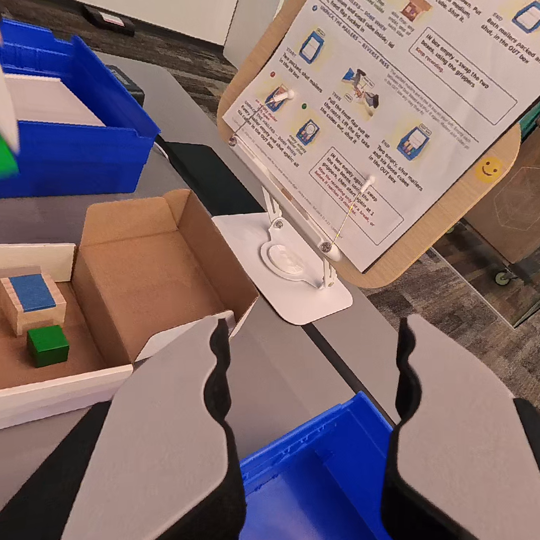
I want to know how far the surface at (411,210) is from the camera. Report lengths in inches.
Around 17.2 inches.
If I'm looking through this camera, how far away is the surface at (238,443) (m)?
Around 0.393 meters.
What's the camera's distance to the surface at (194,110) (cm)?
It's roughly 91.1 centimeters from the lens.
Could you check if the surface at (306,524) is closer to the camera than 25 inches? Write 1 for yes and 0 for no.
1
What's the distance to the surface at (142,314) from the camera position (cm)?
Looks like 39.6 centimeters.
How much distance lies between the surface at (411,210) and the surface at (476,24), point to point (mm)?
~186 millimeters
